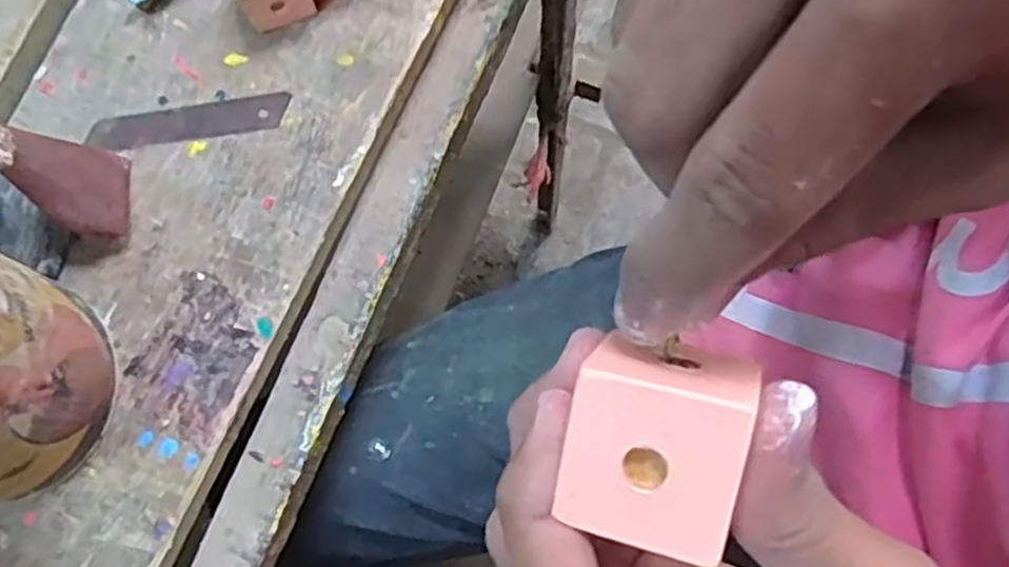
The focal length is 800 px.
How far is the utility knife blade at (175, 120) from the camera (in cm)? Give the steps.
Endpoints: (85, 139), (287, 108)
Actual size ≈ 10.1 cm
Apparent size = √((287 - 85)² + (139 - 108)²) = 204 px
Distance from the camera = focal length × actual size / apparent size = 800 × 10.1 / 204 = 39.6 cm
